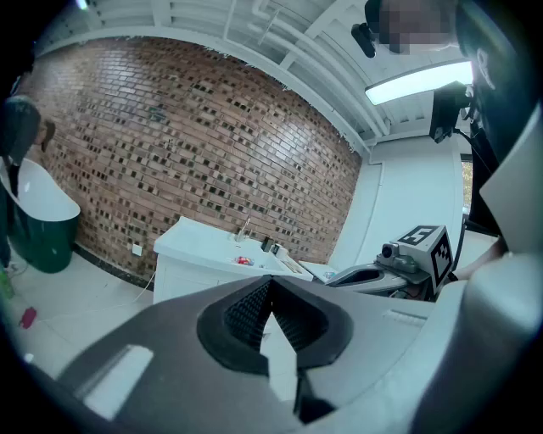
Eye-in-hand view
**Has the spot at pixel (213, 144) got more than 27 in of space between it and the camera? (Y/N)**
Y.

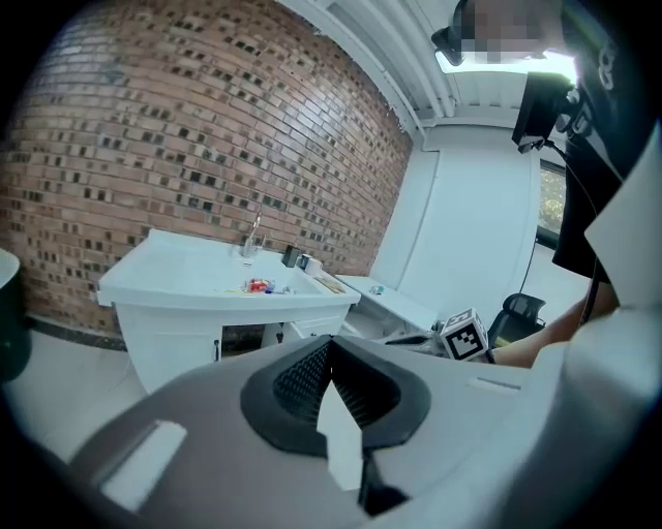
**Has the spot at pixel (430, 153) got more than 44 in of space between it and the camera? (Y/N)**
Y.

